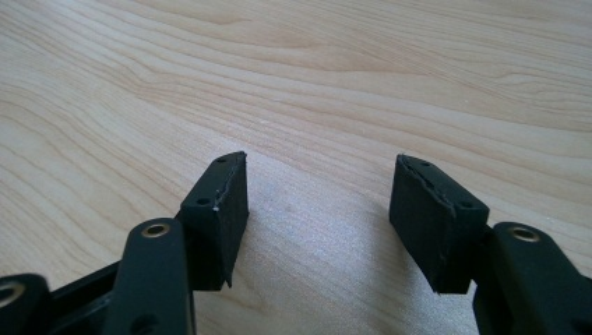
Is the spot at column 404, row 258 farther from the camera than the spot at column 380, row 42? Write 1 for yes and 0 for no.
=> 0
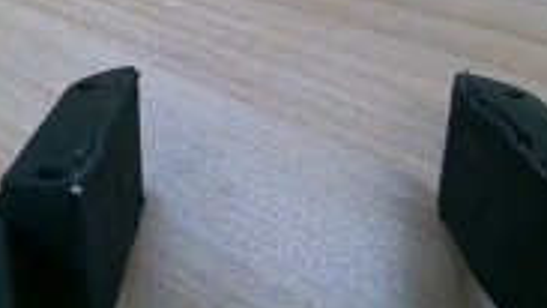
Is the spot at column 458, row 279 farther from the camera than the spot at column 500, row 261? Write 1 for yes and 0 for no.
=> 1
